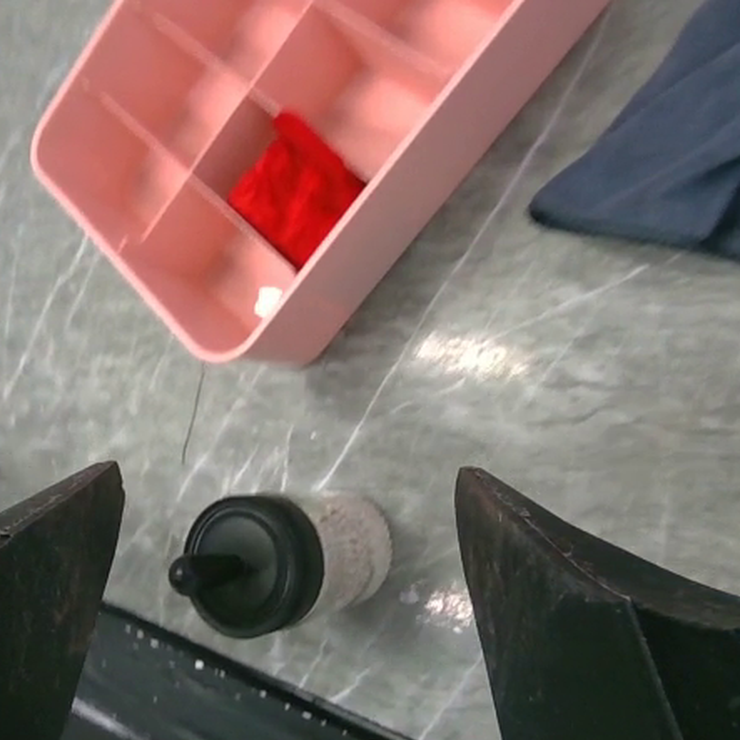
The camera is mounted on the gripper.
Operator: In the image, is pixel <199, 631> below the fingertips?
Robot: yes
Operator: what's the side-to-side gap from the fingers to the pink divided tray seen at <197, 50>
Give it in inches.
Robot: left by 2.6
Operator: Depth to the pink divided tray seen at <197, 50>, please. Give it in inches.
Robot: 15.9
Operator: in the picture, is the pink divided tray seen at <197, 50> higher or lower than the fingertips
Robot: higher
